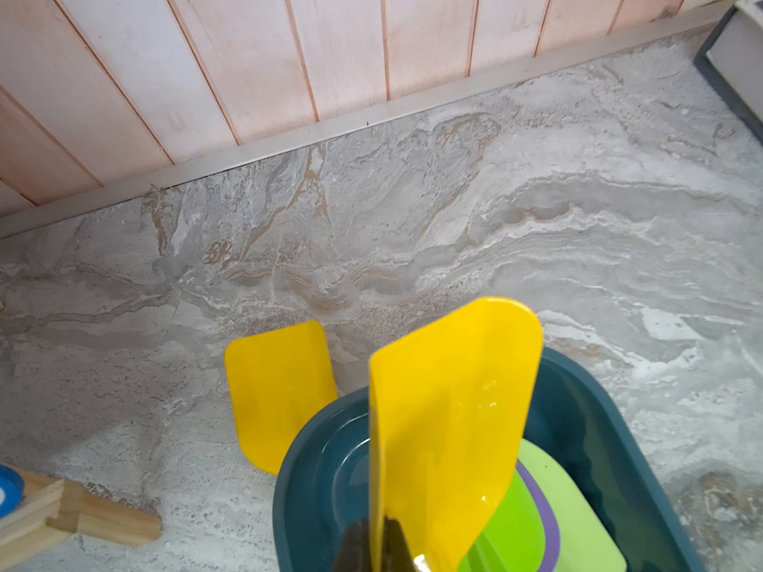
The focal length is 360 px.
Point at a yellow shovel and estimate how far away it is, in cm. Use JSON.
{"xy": [279, 364], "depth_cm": 23.0}
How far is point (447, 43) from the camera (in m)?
0.289
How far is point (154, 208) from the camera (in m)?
0.296
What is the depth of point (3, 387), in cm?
26.0
